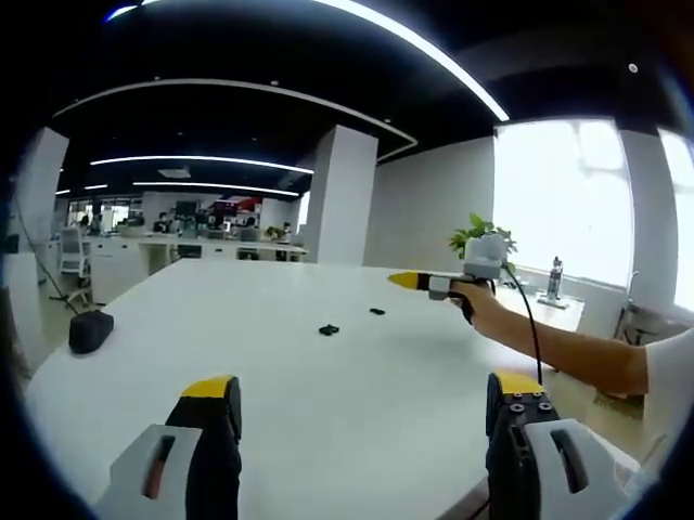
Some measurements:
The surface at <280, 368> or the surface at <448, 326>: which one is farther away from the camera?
the surface at <448, 326>
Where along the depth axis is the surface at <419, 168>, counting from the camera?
~3141 millimeters
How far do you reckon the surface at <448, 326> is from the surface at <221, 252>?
~2386 millimeters
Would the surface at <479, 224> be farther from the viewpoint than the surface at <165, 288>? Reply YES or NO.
YES
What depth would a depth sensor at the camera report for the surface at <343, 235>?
~3110 millimeters
